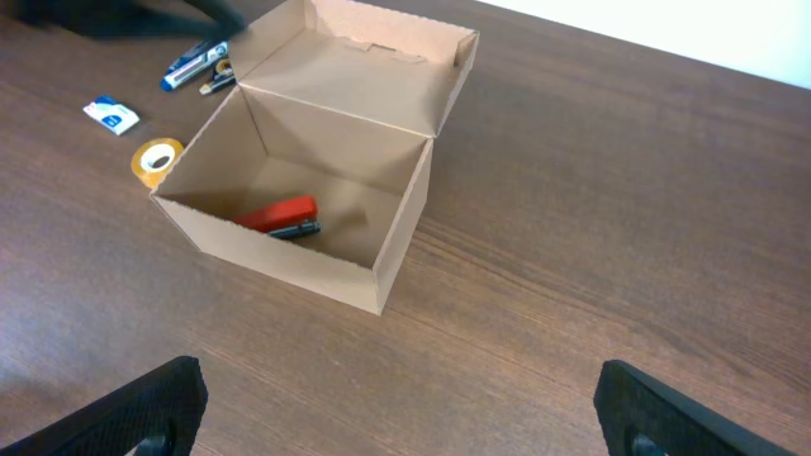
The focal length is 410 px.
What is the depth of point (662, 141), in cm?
48.4
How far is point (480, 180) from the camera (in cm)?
45.3
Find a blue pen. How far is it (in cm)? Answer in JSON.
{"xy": [209, 51], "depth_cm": 52.9}
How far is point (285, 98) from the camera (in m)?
0.38
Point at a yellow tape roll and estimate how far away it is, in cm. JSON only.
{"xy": [156, 156], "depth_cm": 44.3}
